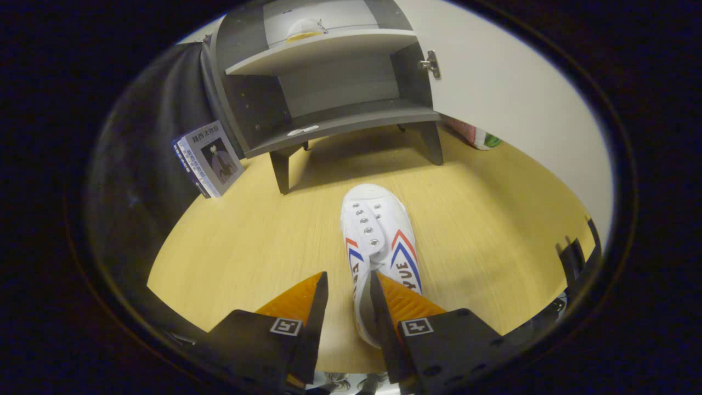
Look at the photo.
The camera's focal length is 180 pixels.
(1) Along the viewing direction, how far away is the spot at [351, 126]?
Solution: approx. 26.3 cm
(2) Determine the distance from the spot at [312, 128] to the spot at [351, 126].
Solution: approx. 7.1 cm
(3) What's the depth of the spot at [226, 232] in this frame?
Solution: approx. 30.1 cm
(4) need distance the spot at [362, 266] to the spot at [494, 242]
Solution: approx. 18.4 cm
